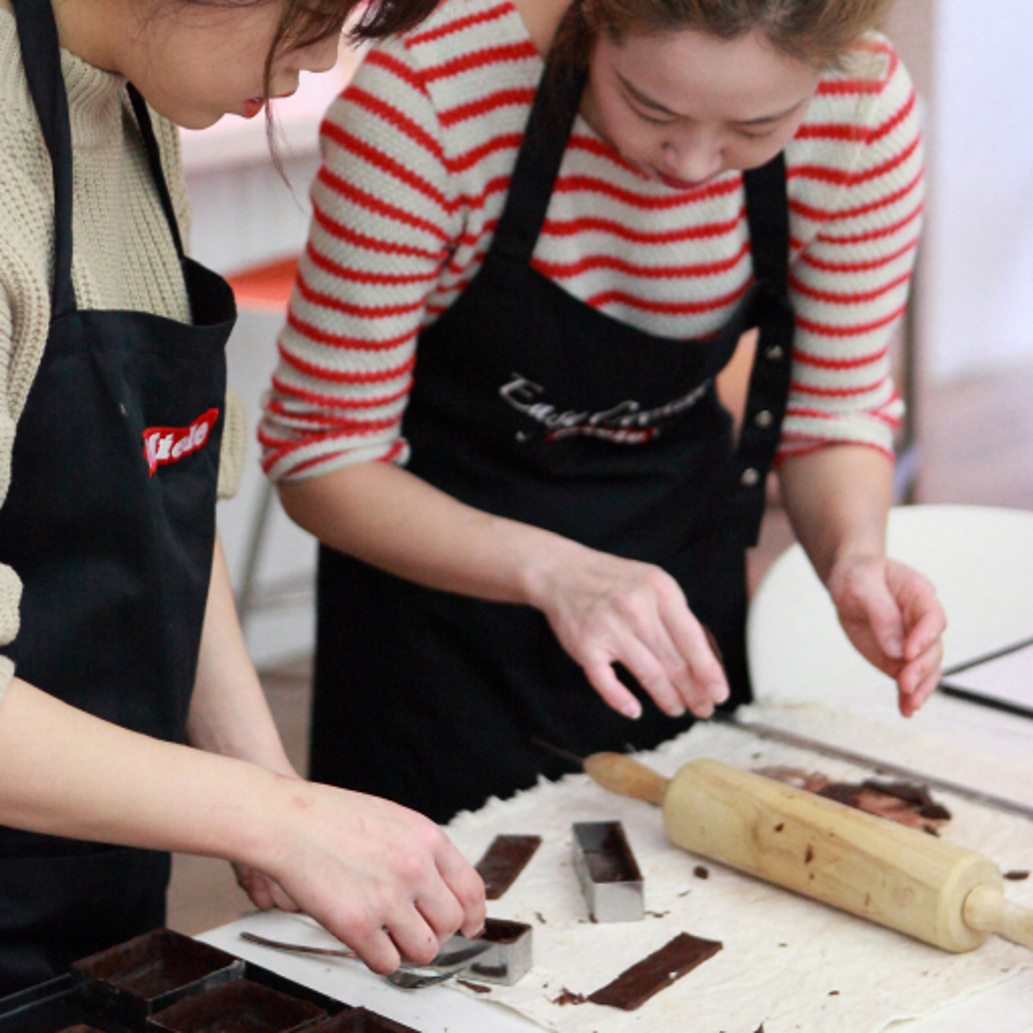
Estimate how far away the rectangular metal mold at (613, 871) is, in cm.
120.8
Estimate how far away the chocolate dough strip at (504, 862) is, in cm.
126.1
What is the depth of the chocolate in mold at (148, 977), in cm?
104.8
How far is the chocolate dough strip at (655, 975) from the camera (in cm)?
111.7
